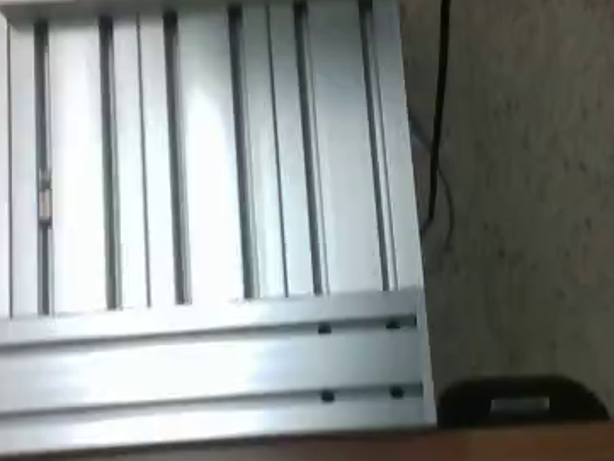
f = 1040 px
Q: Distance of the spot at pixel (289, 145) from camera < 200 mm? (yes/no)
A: no
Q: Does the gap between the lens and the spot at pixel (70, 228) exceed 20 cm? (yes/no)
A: yes
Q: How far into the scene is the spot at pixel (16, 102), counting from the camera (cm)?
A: 47.4 cm
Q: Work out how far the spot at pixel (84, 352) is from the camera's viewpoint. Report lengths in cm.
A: 44.7 cm
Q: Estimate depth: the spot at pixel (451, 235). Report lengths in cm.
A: 126.6 cm
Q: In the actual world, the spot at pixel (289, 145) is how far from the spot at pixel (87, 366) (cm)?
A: 13.1 cm
